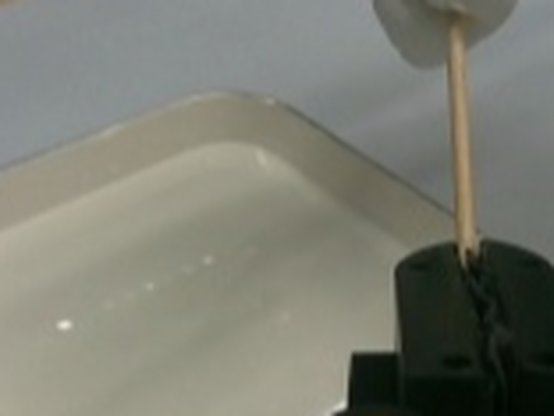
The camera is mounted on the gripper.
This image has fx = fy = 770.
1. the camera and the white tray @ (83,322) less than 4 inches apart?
nope
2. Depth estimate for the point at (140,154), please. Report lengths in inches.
11.5 inches
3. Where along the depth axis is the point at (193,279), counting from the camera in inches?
9.9 inches
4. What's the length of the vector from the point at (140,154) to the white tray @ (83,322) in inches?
3.0 inches
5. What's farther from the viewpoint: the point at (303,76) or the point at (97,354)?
the point at (303,76)
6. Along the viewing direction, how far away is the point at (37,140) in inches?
12.3 inches
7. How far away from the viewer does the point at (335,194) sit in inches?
11.0 inches
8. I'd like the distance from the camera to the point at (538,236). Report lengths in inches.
10.7 inches
